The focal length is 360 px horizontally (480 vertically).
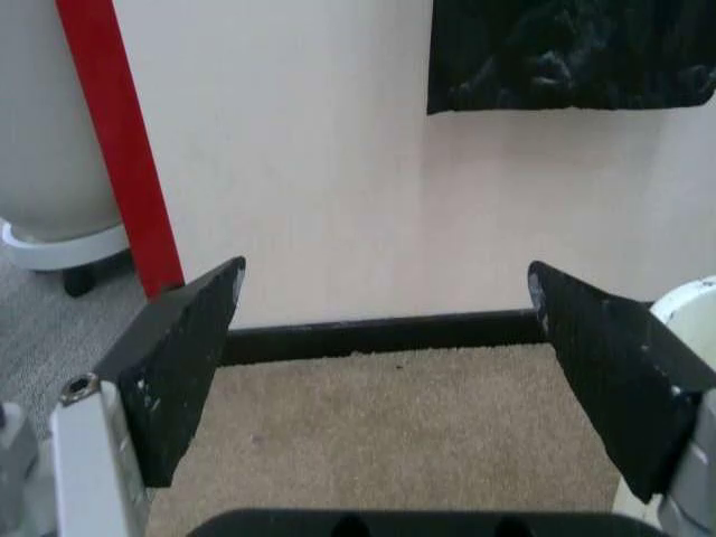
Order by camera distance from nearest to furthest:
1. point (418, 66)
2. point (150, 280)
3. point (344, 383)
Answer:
1. point (418, 66)
2. point (344, 383)
3. point (150, 280)

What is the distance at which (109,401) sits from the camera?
0.228ft

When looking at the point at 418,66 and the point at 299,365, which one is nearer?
the point at 418,66

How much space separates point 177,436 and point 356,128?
0.431m

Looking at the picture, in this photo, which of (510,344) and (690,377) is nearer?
(690,377)

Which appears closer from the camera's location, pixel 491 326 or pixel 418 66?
pixel 418 66

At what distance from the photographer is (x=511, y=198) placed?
0.517 m

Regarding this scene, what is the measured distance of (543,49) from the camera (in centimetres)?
38.9

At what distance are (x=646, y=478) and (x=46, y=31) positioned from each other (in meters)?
0.852

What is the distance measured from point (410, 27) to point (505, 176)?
20.0cm

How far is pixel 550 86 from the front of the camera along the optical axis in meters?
0.399

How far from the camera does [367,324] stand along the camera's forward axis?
23.43 inches

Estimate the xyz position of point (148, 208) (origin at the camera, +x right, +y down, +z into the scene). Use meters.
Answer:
(-0.381, -0.086, 0.663)

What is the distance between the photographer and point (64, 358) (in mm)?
668

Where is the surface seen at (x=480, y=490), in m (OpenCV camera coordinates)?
(0.157, 0.207, 0.452)

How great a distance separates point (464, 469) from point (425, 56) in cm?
39.7

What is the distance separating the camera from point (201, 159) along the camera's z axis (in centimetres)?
49.3

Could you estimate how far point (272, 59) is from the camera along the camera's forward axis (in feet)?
1.466

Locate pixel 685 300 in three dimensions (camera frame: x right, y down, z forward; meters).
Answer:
(0.226, 0.015, 0.246)

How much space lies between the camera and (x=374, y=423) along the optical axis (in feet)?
1.722

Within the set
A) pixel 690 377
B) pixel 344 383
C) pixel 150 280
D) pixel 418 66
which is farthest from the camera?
pixel 150 280

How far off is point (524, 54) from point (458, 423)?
36.4 cm

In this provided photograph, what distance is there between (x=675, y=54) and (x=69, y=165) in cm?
94.5
